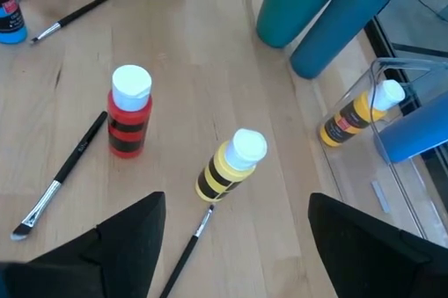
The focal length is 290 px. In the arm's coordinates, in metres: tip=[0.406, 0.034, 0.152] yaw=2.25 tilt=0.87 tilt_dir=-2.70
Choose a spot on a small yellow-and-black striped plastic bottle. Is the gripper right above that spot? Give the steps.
Small yellow-and-black striped plastic bottle: pixel (226, 167)
Where the gripper would land: (173, 259)
Error right in the image ~ 0.026 m
Error up in the image ~ 0.060 m
Image right, in the arm's axes = (cos(yaw), sin(yaw)) = (cos(2.25), sin(2.25)) = (-0.628, 0.778)
Image up, in the arm's axes = (-sin(yaw), cos(yaw)) = (-0.778, -0.628)
Move = error right * image right + error up * image up = 0.026 * (-0.628, 0.778) + 0.060 * (-0.778, -0.628) = (-0.063, -0.017) m
Target = tip + move = (0.406, 0.034) + (-0.063, -0.017) = (0.343, 0.017) m
Length of the move = sqrt((-0.063)**2 + (-0.017)**2) = 0.065 m
Lined up (within 0.02 m)? 0.065 >= 0.02, so no
